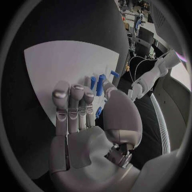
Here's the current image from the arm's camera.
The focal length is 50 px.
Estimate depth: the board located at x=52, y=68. about 6.9 cm
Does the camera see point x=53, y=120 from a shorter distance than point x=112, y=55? yes
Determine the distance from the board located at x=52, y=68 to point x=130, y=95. about 40.8 cm
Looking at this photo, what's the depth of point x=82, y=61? about 11.2 cm
